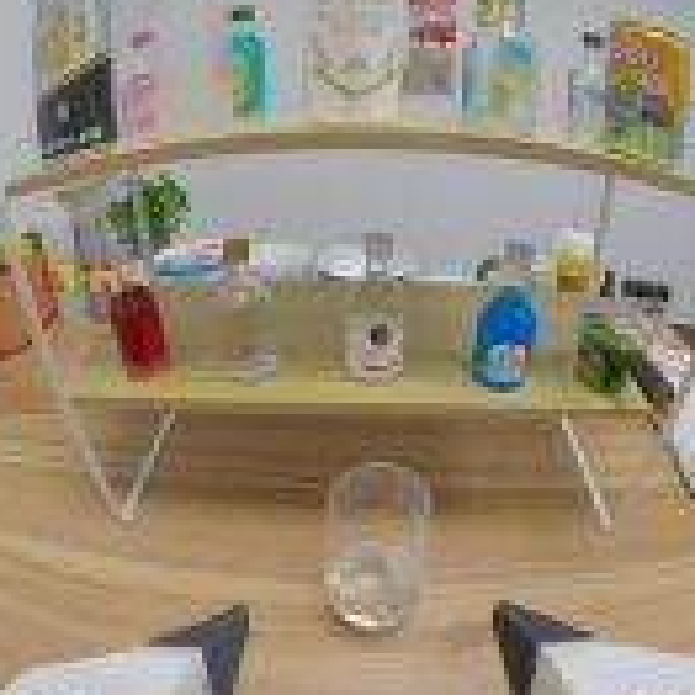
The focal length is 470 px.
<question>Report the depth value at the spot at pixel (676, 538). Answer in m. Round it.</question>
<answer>0.35 m</answer>
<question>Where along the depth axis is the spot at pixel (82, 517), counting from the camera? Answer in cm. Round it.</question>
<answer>40 cm</answer>
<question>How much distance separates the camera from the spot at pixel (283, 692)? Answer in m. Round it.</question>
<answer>0.26 m</answer>
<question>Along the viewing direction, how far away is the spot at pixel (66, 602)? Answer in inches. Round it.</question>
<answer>12 in</answer>
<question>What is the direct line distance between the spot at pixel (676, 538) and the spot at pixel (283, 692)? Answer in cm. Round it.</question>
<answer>40 cm</answer>
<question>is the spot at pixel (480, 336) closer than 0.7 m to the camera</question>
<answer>Yes</answer>
